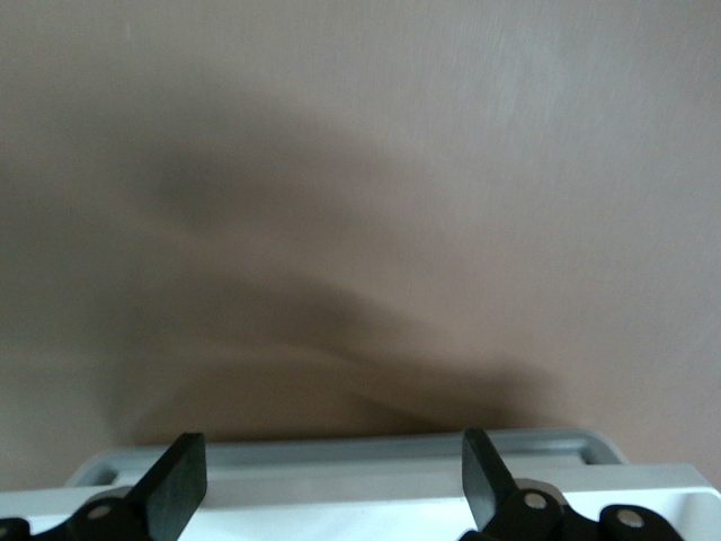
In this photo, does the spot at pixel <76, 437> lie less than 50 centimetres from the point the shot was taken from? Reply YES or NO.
YES

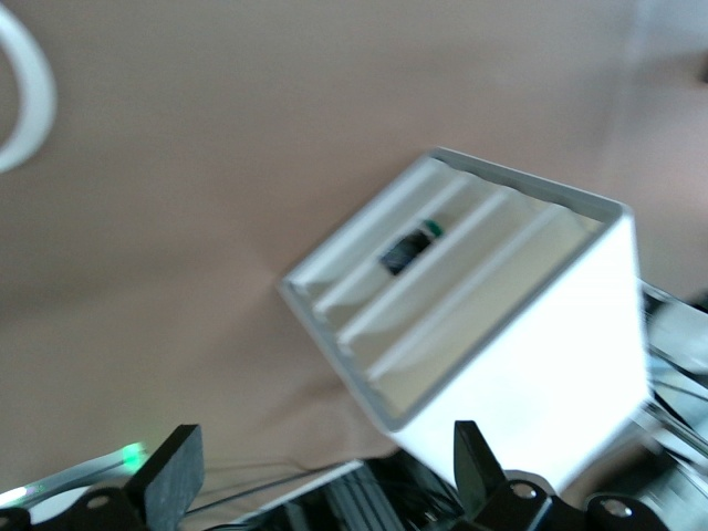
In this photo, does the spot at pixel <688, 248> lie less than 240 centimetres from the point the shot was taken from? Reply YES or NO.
YES

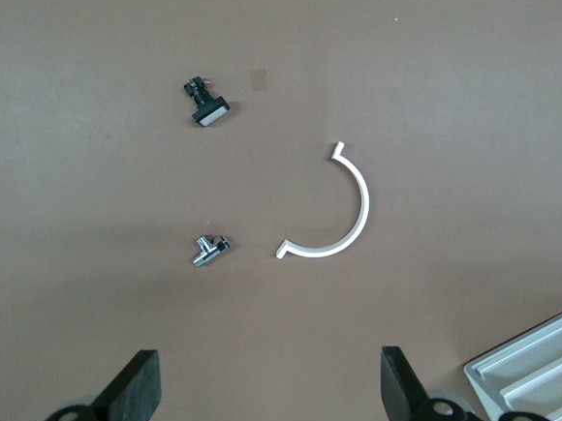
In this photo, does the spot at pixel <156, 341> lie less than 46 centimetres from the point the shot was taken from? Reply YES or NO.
NO

